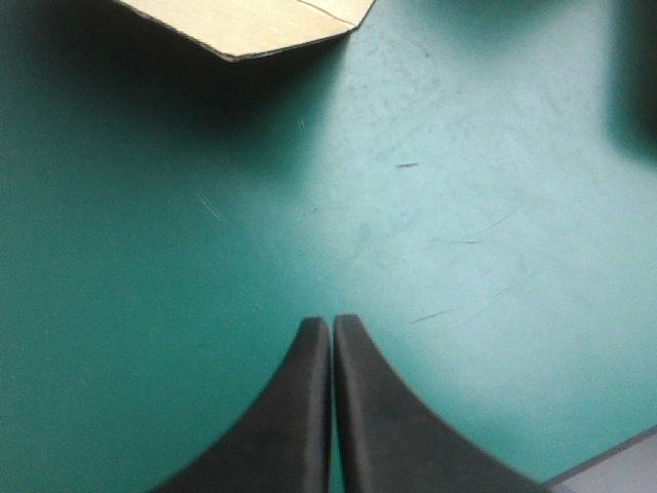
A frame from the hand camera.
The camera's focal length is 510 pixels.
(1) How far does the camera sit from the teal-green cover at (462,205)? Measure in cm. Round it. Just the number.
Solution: 20
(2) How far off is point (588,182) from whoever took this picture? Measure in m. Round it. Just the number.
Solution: 0.20
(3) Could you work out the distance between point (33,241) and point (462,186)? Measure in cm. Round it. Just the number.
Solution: 18
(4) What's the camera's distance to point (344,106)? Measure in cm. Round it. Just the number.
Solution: 22
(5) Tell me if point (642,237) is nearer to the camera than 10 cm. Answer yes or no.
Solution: no
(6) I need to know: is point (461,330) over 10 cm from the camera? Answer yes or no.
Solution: yes
